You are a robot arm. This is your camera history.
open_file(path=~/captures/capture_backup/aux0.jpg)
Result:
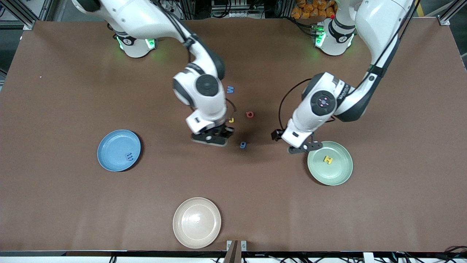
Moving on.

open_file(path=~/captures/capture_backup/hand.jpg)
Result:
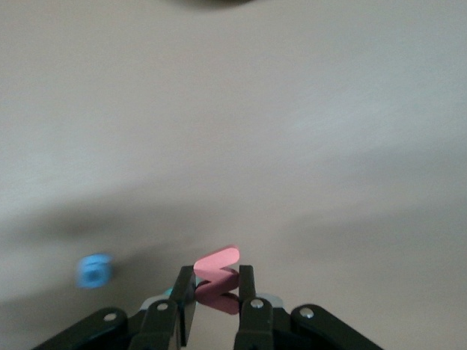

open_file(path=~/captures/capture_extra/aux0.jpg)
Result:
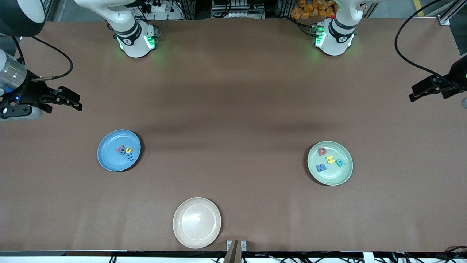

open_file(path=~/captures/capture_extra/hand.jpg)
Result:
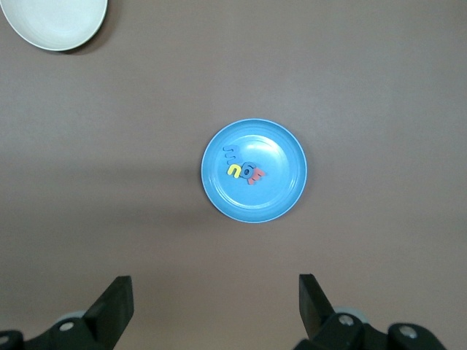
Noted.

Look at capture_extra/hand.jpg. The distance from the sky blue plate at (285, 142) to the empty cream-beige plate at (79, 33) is 0.44m.
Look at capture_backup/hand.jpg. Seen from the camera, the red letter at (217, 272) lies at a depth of 0.15m.
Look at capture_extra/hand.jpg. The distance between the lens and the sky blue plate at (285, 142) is 0.53m.
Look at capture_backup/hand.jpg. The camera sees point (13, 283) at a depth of 0.29m.
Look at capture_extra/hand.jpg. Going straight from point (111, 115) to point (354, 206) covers 0.51m.
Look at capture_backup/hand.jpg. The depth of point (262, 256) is 0.29m.
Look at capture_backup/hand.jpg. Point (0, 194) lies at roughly 0.29m from the camera.
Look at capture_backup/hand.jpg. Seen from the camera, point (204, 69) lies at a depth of 0.28m.
